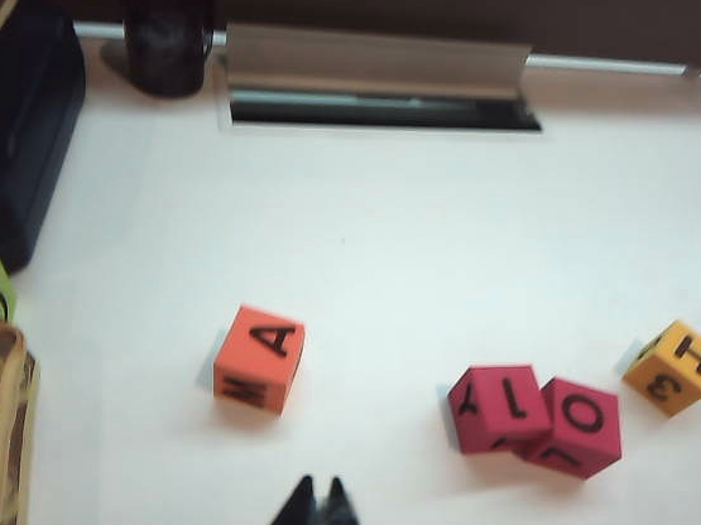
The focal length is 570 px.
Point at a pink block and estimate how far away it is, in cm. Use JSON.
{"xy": [495, 400], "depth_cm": 40.3}
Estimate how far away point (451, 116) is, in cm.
68.3
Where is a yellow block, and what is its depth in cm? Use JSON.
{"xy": [675, 370], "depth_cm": 45.8}
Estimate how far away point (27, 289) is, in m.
0.436
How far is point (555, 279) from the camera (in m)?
0.556
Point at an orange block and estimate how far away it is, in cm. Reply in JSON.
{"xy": [257, 360], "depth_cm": 38.4}
